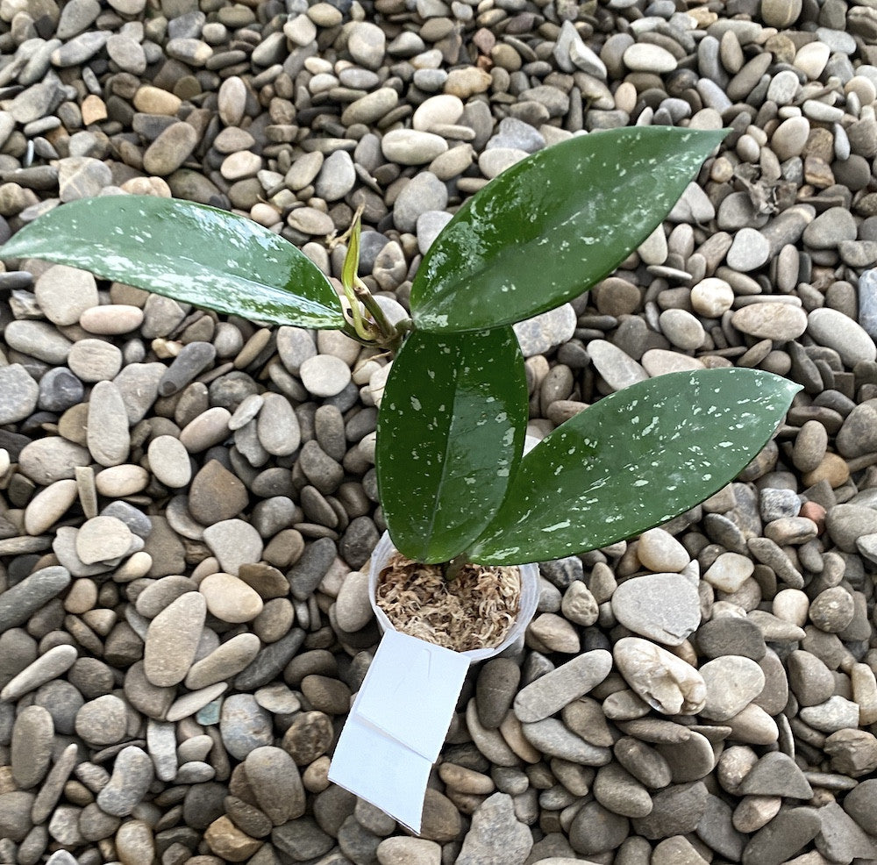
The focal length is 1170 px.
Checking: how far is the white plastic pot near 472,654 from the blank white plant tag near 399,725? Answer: approximately 38 millimeters
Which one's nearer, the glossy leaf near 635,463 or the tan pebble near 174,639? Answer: the glossy leaf
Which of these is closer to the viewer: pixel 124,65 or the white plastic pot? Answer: the white plastic pot
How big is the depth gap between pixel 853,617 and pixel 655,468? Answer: approximately 112 millimeters
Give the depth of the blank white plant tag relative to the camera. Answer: approximately 427 millimeters
